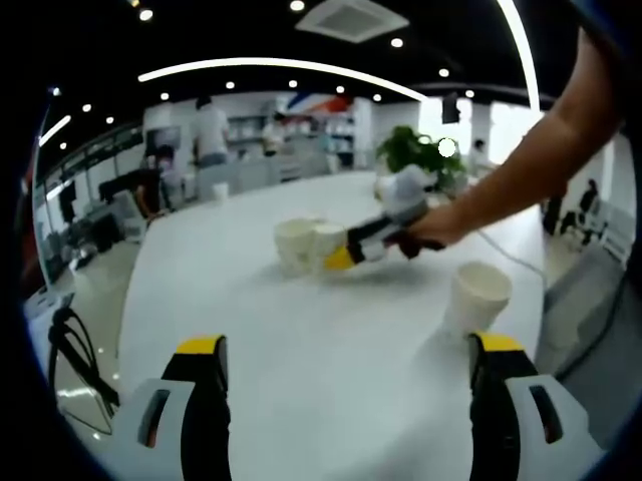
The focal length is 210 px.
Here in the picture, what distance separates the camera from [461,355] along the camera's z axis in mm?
210

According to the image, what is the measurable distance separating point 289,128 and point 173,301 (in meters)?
5.359

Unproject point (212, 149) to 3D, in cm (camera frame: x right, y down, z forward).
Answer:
(-139.0, -103.4, 181.8)

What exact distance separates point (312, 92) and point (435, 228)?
232.09 inches

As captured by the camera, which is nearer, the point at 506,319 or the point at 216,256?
the point at 506,319

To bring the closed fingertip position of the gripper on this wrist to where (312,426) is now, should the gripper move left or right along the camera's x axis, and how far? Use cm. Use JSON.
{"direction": "left", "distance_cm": 2.5}

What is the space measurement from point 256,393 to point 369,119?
687.3 cm

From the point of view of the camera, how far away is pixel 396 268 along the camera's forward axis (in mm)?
390

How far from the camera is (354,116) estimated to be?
5386 millimetres

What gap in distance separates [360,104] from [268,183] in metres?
5.831

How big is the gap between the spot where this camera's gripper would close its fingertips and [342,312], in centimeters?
17.3

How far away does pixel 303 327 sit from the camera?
0.268 metres

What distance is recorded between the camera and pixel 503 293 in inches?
6.92

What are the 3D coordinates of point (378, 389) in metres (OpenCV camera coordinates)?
(0.039, 0.151, 0.186)

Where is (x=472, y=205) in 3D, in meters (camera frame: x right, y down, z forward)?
(0.195, -0.059, 0.270)

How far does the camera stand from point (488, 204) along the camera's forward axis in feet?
0.824

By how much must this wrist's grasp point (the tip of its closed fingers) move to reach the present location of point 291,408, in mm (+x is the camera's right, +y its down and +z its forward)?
(-48, 113, 41)

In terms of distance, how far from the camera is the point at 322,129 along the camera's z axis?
12.566 feet

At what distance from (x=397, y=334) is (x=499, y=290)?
0.138 metres

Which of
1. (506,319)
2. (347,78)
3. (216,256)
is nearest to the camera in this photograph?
(506,319)

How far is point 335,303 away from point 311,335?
0.069 m

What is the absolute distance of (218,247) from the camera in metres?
0.467

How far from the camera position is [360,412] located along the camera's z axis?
162mm

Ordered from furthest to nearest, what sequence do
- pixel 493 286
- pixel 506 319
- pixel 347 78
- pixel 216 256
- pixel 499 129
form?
pixel 347 78
pixel 499 129
pixel 216 256
pixel 506 319
pixel 493 286

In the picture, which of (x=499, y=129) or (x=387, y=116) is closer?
(x=499, y=129)

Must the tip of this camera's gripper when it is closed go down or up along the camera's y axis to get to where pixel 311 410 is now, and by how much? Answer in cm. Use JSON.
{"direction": "down", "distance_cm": 11.3}

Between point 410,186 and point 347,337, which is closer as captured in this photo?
point 347,337
